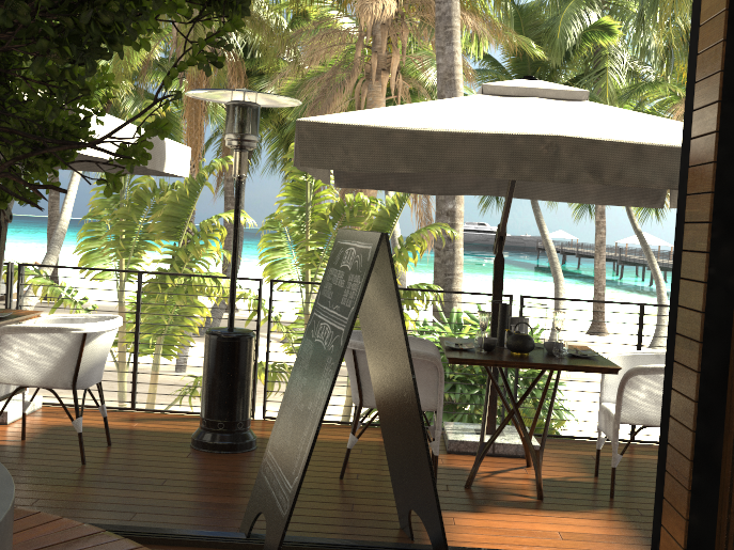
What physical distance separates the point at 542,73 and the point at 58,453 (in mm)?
29672

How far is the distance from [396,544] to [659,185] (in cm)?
198

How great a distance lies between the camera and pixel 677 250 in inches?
158

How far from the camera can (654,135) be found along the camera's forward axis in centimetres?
440

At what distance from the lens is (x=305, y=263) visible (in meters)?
12.6

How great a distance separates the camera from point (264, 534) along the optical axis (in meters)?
4.18

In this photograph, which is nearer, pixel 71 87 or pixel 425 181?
pixel 71 87

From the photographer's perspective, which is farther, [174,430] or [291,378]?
[174,430]

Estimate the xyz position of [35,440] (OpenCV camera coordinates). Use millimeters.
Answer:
(-1979, 990, 5745)

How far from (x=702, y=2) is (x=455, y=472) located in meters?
2.97

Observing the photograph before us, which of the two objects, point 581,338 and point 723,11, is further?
point 581,338

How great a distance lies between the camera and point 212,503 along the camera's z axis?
4695 millimetres

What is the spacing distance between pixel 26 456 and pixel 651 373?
3.48m

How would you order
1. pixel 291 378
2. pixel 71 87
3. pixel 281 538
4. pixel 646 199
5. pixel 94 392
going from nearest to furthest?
pixel 71 87, pixel 281 538, pixel 291 378, pixel 646 199, pixel 94 392

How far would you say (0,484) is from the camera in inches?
76.5

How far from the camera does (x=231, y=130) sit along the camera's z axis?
5.69 metres

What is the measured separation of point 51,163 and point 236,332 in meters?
3.40

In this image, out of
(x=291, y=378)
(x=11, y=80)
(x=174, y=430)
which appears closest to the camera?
(x=11, y=80)

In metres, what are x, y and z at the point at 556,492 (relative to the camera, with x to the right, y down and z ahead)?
(1.05, 1.21, 5.24)

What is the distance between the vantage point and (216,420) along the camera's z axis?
5719 mm

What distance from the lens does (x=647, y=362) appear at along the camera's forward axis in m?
5.64

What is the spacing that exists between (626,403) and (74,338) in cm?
304

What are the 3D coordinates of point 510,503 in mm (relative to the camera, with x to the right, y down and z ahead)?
(755, 1204, 4981)
